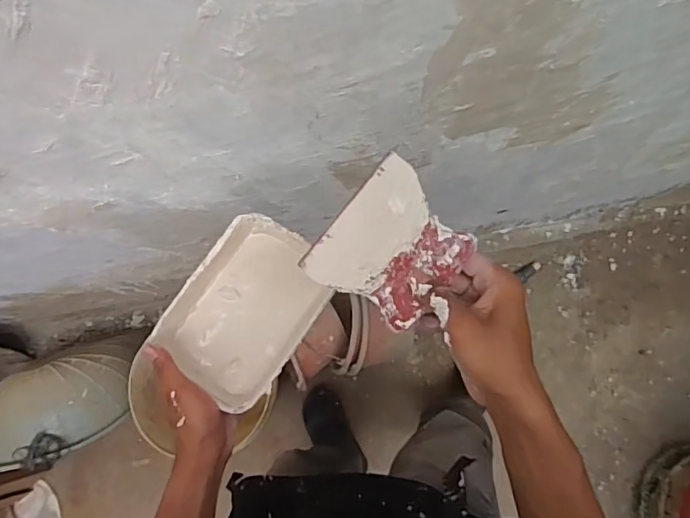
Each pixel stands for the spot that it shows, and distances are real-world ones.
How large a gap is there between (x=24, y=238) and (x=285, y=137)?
0.482 metres

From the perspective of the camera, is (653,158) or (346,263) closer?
(346,263)

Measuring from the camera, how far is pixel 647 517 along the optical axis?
1.434 metres

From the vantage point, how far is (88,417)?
1174 millimetres

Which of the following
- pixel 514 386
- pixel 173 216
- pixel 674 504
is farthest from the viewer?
pixel 674 504

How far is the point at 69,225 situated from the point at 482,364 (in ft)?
2.052

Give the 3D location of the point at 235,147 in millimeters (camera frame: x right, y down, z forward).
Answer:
(-123, -125, 574)

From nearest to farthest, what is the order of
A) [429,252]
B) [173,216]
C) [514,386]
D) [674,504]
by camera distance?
[514,386] < [429,252] < [173,216] < [674,504]

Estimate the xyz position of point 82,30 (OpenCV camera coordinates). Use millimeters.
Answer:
(-181, -157, 347)

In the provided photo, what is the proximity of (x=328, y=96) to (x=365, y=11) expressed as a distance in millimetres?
126

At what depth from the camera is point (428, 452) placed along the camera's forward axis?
31.76 inches

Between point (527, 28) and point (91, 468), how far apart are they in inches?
62.72

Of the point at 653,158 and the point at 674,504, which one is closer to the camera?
the point at 653,158

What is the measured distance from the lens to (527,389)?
0.362 meters

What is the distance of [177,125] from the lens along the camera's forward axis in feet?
1.626

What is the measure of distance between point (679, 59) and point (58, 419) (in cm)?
129.8

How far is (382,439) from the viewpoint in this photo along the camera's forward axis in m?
1.547

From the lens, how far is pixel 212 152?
57.2 cm

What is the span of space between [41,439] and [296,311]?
0.922 meters

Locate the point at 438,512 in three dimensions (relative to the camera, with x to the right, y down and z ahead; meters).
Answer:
(0.098, 0.266, 0.556)

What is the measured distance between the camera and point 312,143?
0.603 m

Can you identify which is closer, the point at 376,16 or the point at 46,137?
the point at 376,16

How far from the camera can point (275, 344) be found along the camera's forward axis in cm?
52.0
